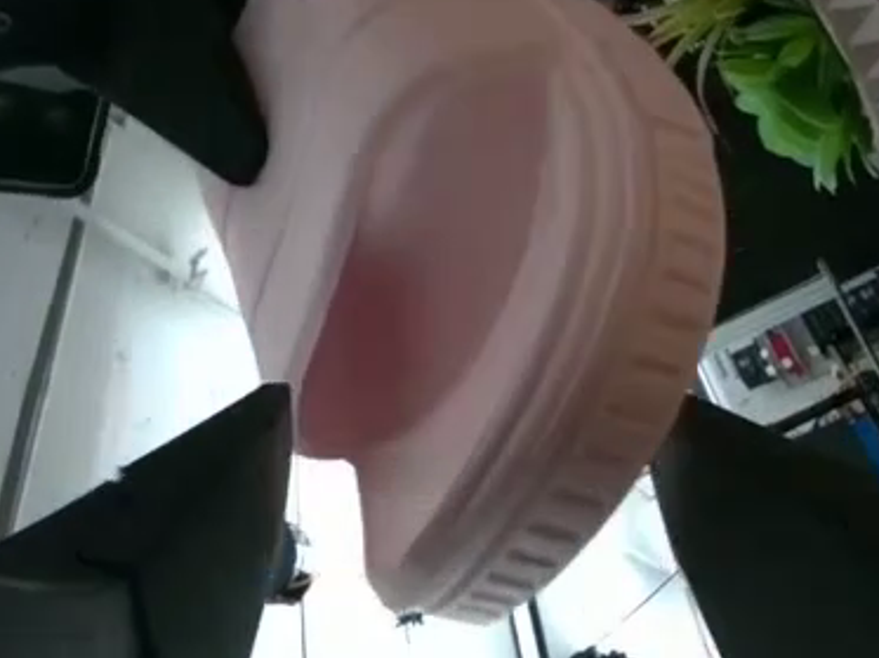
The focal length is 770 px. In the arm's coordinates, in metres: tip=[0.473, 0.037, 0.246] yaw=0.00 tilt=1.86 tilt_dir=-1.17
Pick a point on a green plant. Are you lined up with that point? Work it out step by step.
Green plant: at (734, 15)
Where the gripper would land if lowered vertically: (618, 359)
Error right in the picture: about 0.164 m
Error up in the picture: about -0.280 m (measured parallel to the ground, though from here the point appears above the landing spot)
Picture right, in the arm's axes = (cos(yaw), sin(yaw)) = (cos(0.00), sin(0.00)) = (1.000, 0.000)
Picture up, in the arm's axes = (-sin(yaw), cos(yaw)) = (0.000, 1.000)
Move = error right * picture right + error up * picture up = 0.164 * (1.000, 0.000) + (-0.280) * (0.000, 1.000) = (0.164, -0.280) m
Goal = tip + move = (0.473, 0.037) + (0.164, -0.280) = (0.637, -0.243) m
Length of the move = sqrt(0.164^2 + (-0.280)^2) = 0.324 m
Lined up (within 0.02 m)? 0.324 >= 0.02, so no
